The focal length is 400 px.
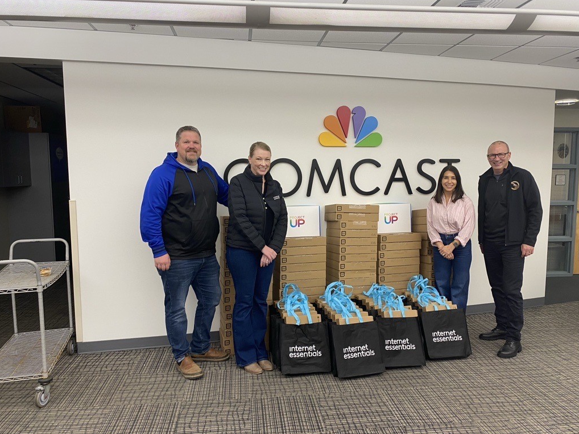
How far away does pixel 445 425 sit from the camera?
2.18 meters

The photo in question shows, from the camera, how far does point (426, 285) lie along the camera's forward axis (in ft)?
10.9

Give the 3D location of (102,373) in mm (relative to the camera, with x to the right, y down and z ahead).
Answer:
(-1318, 1103, 2798)

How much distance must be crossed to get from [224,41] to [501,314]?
127 inches

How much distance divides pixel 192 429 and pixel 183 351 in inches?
28.1

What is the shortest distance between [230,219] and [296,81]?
4.73 ft

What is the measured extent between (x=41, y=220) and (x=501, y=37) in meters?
6.04

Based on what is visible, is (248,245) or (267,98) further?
(267,98)

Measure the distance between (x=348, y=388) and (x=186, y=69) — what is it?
8.76 feet

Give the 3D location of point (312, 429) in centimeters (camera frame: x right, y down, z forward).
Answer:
(12, 115, 214)

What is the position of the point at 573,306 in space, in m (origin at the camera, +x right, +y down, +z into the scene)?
(3.05, 0.96, 4.27)

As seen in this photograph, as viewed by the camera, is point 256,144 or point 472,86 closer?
point 256,144

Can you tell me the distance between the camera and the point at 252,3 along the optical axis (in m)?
2.11

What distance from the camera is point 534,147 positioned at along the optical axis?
4.13 metres

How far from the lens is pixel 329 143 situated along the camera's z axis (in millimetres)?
3523

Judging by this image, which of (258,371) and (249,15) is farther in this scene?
(258,371)

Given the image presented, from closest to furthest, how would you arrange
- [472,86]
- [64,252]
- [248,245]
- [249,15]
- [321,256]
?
[249,15] < [248,245] < [321,256] < [472,86] < [64,252]

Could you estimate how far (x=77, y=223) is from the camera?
3076mm

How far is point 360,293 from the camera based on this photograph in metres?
3.31

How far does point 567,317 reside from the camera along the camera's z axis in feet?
12.9

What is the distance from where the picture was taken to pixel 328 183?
355 cm

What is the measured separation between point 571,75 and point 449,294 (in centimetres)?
272

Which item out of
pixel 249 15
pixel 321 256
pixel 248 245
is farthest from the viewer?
pixel 321 256
